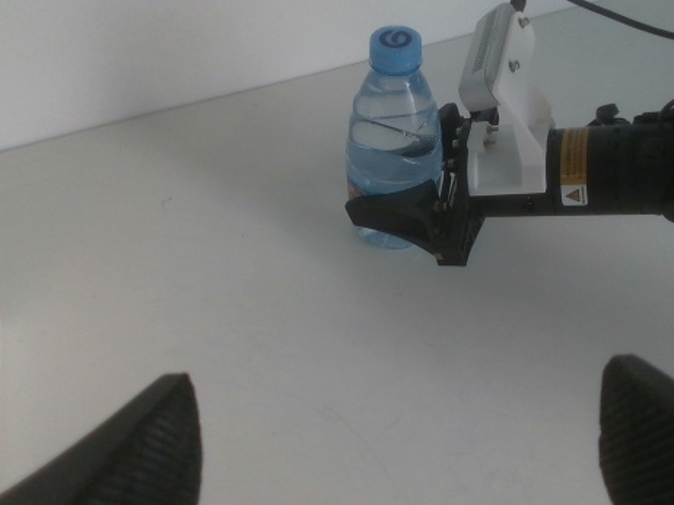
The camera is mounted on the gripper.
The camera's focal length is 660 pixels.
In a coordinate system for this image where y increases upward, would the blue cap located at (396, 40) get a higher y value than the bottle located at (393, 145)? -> Yes
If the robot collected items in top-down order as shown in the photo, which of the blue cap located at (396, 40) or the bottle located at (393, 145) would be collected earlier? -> The blue cap
